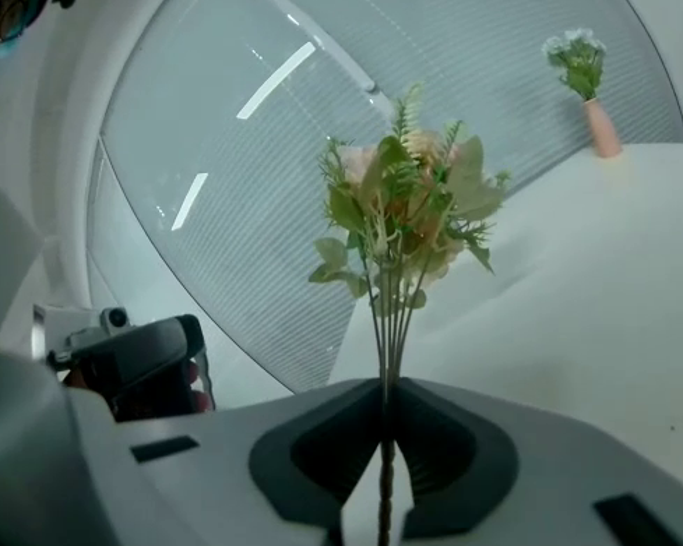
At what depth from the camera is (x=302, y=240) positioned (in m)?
0.70

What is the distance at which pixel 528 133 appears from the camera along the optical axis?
0.37 meters

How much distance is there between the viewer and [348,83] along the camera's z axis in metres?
0.47

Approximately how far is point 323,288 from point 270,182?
39.5 centimetres

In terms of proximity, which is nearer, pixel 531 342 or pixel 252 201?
pixel 531 342

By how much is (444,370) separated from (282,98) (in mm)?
780

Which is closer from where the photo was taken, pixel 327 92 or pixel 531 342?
pixel 531 342

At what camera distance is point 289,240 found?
0.71 meters

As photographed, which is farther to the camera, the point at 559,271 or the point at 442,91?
the point at 442,91

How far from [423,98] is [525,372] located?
2.053 feet

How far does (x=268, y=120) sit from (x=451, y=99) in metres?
0.53

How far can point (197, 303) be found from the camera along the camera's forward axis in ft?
3.14

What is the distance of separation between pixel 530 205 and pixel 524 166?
174 mm

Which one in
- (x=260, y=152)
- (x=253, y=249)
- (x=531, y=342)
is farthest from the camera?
(x=253, y=249)

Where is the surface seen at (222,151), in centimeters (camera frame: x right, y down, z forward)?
(-42.0, -41.0, 64.4)

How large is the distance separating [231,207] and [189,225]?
0.26 meters

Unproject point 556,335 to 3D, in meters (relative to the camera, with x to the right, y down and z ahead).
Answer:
(0.223, 0.068, 0.147)

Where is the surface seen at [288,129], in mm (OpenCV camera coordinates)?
(-172, -425, 566)

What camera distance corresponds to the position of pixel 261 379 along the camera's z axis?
102.7cm

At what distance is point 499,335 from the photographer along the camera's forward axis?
0.21 metres

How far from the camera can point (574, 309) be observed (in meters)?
0.14

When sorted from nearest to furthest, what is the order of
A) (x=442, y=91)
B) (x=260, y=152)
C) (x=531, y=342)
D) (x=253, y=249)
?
(x=531, y=342)
(x=442, y=91)
(x=260, y=152)
(x=253, y=249)

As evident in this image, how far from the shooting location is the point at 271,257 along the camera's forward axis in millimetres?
757
